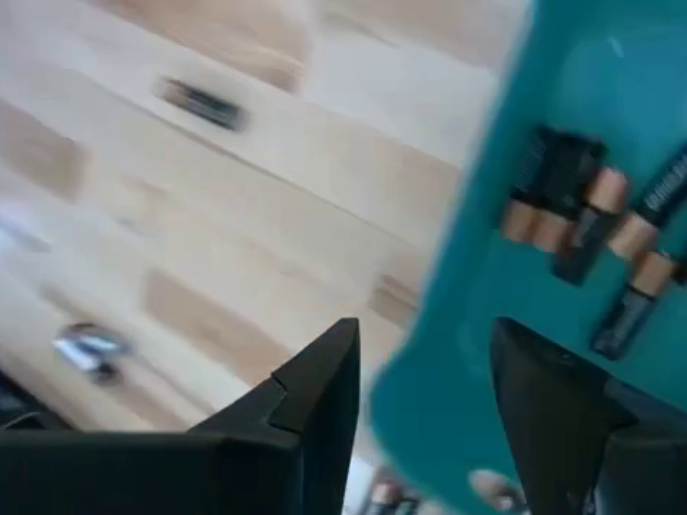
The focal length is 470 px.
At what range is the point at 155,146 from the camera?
29.8 cm

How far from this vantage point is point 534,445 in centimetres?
7.7

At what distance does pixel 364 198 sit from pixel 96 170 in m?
0.200

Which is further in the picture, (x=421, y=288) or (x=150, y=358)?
(x=150, y=358)

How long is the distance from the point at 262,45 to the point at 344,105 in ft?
0.190

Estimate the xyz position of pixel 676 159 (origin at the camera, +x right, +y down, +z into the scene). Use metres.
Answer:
(0.126, -0.037, 0.165)

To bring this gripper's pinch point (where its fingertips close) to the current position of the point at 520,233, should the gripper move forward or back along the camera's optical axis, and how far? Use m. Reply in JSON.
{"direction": "forward", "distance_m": 0.086}

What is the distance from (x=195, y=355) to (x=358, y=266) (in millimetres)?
143

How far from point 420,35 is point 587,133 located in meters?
0.087

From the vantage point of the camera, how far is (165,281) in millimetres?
318

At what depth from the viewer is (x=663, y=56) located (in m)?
0.166

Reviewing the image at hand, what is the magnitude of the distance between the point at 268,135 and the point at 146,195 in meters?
0.104

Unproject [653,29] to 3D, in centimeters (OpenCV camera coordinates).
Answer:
(11.7, -8.6, 16.6)

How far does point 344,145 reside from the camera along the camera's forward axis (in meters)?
0.239

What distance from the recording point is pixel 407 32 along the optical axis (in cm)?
21.3

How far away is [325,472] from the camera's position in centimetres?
7.2

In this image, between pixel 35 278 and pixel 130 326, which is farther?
pixel 35 278

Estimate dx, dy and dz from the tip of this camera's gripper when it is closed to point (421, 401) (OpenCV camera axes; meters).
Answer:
(0.014, 0.041, 0.084)

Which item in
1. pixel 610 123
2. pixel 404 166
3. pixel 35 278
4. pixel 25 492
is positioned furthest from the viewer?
pixel 35 278

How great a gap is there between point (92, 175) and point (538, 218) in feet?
0.959

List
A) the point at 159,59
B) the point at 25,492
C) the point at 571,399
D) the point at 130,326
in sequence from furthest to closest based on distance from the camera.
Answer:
the point at 130,326 → the point at 159,59 → the point at 571,399 → the point at 25,492

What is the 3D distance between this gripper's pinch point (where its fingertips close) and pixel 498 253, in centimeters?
11.6

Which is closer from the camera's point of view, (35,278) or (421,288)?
(421,288)

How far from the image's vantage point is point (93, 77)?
12.21 inches

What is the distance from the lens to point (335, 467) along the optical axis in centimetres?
7.9

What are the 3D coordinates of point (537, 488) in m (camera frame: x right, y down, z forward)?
(0.034, 0.040, 0.077)

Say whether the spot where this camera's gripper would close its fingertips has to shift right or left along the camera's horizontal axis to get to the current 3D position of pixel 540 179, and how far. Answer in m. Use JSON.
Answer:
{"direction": "right", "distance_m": 0.063}
